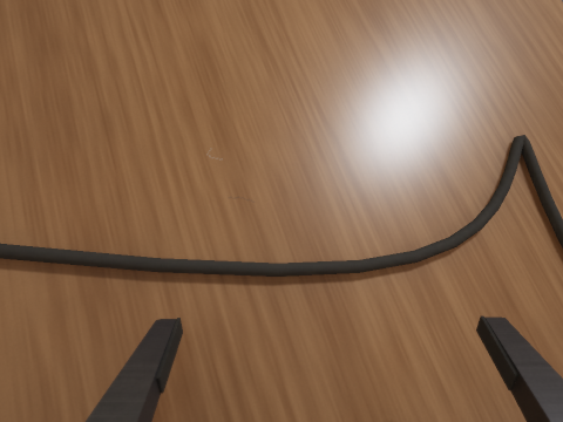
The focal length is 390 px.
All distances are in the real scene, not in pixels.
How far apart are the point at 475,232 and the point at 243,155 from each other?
0.318 ft

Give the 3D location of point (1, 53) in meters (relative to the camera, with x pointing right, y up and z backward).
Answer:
(-0.109, 0.061, -0.157)

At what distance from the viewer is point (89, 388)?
11.9 centimetres

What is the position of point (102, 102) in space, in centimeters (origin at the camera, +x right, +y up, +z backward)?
(-6.9, 4.2, -15.5)

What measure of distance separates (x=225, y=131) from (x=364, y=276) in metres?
0.08

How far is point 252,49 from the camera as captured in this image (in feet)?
0.58

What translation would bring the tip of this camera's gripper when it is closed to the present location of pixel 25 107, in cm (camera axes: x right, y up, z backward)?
(-10.9, 7.1, -3.9)

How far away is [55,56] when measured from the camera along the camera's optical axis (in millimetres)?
160

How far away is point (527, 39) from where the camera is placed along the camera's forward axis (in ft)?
0.67

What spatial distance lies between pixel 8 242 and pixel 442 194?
0.16m

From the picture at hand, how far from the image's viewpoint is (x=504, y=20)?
208mm

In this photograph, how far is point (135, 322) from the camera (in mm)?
127

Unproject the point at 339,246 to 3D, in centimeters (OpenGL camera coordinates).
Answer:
(2.2, -1.3, -14.6)

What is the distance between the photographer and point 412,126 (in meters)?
0.17

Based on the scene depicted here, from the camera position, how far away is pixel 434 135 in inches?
6.78

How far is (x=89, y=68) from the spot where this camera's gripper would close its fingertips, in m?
0.14

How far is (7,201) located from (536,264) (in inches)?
7.81

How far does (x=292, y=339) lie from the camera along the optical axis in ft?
0.43

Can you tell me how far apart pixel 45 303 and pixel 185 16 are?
13.0 centimetres

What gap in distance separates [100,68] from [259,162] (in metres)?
0.07
